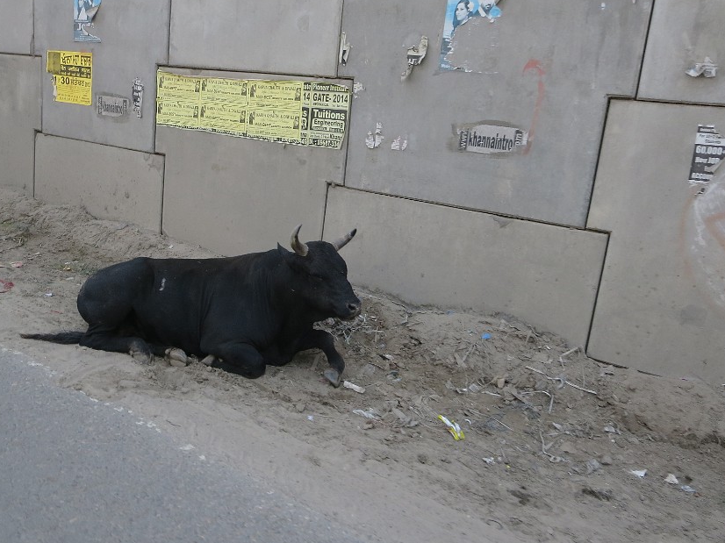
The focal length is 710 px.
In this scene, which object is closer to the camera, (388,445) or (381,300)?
(388,445)

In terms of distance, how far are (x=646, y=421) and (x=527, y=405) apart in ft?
2.53

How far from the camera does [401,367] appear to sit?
17.7ft

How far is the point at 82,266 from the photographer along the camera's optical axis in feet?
25.2

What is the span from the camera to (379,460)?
155 inches

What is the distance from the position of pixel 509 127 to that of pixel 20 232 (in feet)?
20.8

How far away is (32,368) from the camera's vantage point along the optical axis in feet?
15.7

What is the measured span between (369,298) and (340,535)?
10.6ft

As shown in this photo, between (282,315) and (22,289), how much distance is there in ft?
9.38

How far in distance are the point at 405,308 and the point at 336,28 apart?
2582mm

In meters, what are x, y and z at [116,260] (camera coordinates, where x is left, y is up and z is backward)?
(2.70, 0.12, -7.84)

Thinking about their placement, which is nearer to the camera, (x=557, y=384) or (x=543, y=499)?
(x=543, y=499)

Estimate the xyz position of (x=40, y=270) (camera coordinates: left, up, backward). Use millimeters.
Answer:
(3325, 7, -7411)

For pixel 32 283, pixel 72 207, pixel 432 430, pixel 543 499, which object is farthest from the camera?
pixel 72 207

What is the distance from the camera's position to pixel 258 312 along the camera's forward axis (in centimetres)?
534

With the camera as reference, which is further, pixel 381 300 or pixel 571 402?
pixel 381 300

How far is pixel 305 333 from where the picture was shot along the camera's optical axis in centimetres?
539

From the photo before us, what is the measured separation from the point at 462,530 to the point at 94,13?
7745 mm

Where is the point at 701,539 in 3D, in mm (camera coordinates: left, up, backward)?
(-1666, -1319, -3449)

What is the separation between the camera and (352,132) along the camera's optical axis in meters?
6.39

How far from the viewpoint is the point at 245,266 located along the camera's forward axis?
557cm

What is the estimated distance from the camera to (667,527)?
3559 mm

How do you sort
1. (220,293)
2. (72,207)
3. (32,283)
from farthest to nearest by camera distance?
1. (72,207)
2. (32,283)
3. (220,293)
